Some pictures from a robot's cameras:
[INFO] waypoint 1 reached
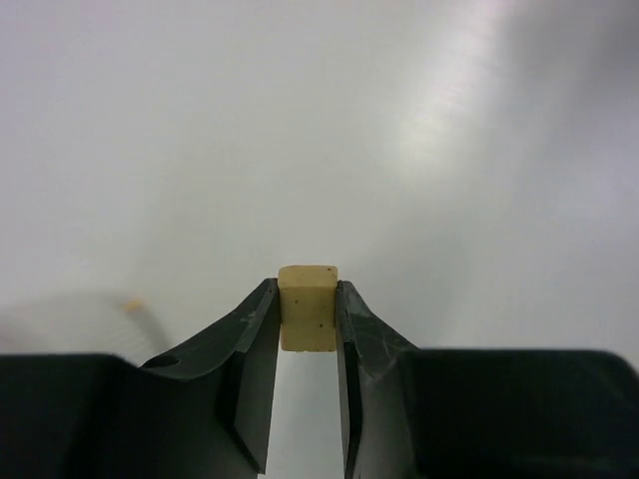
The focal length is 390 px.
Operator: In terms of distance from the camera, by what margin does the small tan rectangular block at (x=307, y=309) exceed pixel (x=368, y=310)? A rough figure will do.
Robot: 3 centimetres.
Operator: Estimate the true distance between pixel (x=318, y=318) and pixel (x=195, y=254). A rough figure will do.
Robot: 19 centimetres.
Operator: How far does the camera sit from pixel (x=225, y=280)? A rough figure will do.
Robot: 30 centimetres.
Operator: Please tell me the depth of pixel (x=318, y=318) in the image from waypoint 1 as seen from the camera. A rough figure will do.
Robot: 14 centimetres.
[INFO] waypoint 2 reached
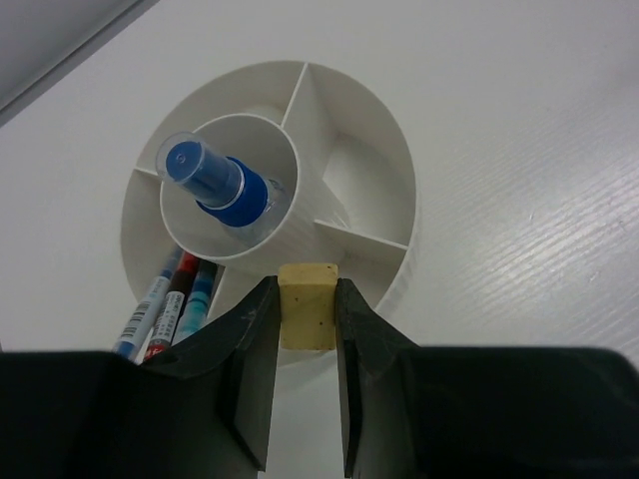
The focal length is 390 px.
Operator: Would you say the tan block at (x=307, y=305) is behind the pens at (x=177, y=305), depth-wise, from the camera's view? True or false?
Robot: False.
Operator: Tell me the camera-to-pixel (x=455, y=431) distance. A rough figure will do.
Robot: 3 centimetres.
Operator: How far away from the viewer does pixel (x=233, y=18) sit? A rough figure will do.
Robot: 32 centimetres.
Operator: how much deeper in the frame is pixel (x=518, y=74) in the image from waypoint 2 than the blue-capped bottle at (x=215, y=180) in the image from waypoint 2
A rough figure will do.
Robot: 13 centimetres.
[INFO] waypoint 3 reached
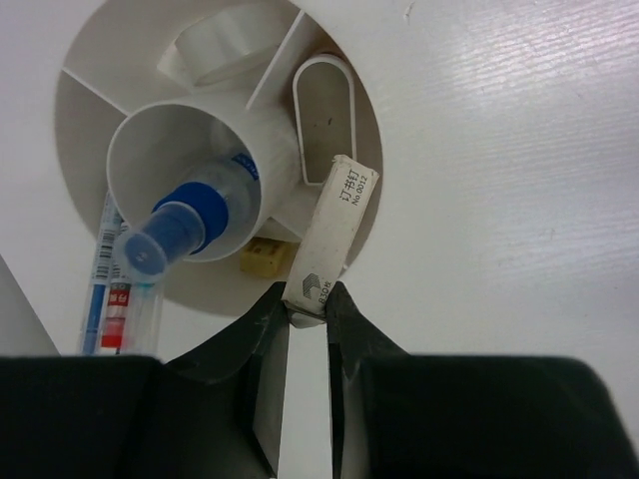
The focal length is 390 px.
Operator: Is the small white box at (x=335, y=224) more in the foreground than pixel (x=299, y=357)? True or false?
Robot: True.
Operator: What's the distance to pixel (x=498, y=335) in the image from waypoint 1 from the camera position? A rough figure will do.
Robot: 26 centimetres.
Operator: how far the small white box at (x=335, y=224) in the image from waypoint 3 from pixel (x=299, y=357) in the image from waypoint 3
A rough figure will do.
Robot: 22 centimetres.
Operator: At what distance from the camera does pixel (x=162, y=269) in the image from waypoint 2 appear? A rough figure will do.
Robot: 20 centimetres.
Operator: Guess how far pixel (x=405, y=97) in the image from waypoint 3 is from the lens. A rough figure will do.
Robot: 22 centimetres.
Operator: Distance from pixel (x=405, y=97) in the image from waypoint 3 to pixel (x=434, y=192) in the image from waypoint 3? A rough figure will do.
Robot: 6 centimetres.
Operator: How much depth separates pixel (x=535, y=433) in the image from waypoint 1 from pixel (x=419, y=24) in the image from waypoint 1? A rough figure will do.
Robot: 22 centimetres.
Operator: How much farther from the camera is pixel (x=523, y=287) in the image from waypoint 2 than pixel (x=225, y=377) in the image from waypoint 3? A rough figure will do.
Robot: 17 centimetres.
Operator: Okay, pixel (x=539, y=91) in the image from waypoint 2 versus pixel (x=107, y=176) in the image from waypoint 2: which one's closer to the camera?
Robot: Pixel (x=539, y=91) in the image from waypoint 2.
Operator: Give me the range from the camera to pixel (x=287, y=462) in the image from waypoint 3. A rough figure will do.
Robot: 38 centimetres.
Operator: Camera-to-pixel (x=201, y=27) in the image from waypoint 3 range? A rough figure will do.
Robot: 16 centimetres.
